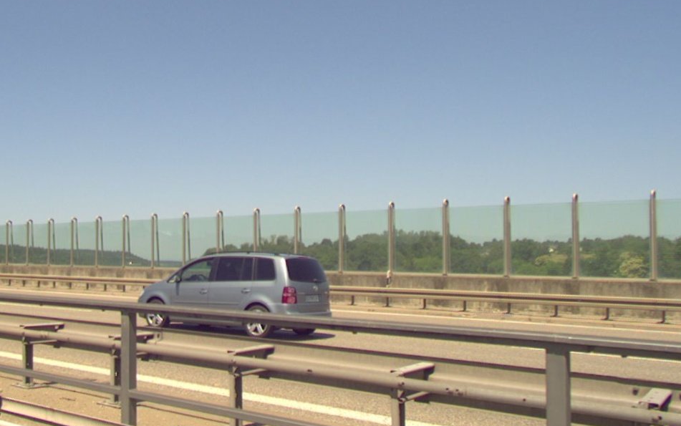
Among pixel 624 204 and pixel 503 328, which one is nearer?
pixel 503 328

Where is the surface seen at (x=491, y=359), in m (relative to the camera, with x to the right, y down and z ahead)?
(2.33, 2.27, 12.06)

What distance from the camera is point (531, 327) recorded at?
2031cm

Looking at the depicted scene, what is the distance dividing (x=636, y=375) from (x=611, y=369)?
591 mm

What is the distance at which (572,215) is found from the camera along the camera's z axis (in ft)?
76.7

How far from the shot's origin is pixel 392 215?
26238 mm

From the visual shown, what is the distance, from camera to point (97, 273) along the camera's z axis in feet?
111

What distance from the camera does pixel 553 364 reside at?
11.6m

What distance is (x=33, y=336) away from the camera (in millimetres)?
6418

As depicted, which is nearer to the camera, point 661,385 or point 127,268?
point 661,385

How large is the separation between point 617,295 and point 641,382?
13134 mm

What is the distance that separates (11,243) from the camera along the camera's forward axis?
3831cm

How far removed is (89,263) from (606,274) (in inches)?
918

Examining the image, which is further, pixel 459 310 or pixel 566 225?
pixel 566 225

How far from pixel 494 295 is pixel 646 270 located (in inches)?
161

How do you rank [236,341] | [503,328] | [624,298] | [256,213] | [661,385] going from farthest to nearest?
[256,213], [624,298], [503,328], [236,341], [661,385]

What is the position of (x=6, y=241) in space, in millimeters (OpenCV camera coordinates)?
(-19033, 1576, 38148)

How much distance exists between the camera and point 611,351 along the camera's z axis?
14.0m

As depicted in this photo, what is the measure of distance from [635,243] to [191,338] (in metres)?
14.4

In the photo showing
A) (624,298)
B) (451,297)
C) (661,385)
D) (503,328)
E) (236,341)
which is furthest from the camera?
(624,298)

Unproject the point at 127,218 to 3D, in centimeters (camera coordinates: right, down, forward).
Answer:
(-1028, 25, 3342)

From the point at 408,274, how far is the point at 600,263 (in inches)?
507

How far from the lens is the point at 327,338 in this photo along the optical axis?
41.5ft
